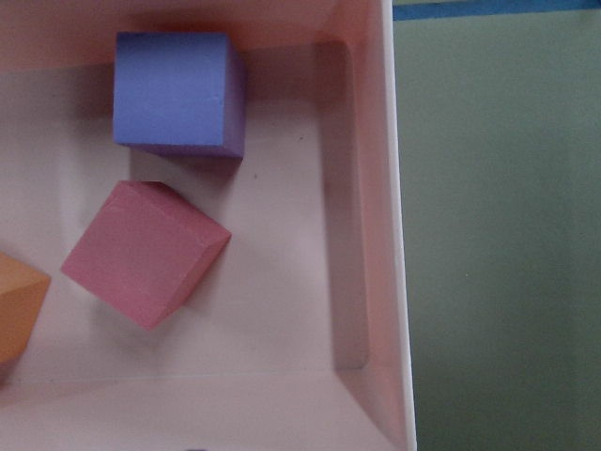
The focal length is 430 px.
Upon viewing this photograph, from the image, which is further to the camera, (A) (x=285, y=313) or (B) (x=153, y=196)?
(A) (x=285, y=313)

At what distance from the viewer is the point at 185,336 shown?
305mm

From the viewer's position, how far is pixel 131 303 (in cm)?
24.1

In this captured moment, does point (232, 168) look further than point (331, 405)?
Yes

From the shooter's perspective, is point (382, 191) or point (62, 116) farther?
point (62, 116)

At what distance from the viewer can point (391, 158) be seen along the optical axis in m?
0.19

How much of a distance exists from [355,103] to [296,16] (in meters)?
0.07

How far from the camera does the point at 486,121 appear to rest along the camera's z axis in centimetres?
28.5

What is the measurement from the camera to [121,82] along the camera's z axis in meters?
0.24

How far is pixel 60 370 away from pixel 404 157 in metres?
0.29

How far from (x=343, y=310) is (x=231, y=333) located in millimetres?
79

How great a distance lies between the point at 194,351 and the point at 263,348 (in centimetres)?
4.9

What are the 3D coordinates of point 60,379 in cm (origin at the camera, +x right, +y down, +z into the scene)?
(-17.5, 11.2, 31.4)

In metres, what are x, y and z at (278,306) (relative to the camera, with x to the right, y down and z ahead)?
(-0.016, 0.057, 0.300)

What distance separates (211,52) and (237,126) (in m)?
0.05

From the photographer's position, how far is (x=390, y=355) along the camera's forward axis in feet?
0.75

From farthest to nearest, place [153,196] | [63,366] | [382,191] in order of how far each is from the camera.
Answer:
[63,366], [153,196], [382,191]

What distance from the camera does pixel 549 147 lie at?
0.928 ft

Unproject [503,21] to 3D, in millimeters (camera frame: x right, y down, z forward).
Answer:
(131, -131, 280)

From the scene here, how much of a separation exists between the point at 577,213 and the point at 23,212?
379 millimetres

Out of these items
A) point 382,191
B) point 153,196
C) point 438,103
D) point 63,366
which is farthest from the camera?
point 63,366

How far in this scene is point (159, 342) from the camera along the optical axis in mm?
307

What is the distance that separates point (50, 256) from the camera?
1.013 ft
